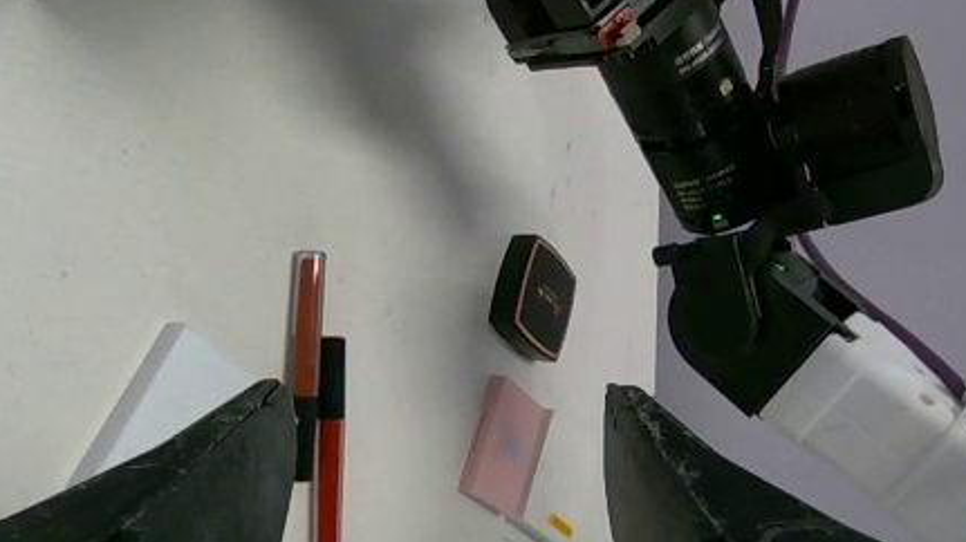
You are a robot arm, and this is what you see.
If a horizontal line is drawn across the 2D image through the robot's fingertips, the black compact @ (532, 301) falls above it.
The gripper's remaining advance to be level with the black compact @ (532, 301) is 26.4cm.
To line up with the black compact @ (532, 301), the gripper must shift right.
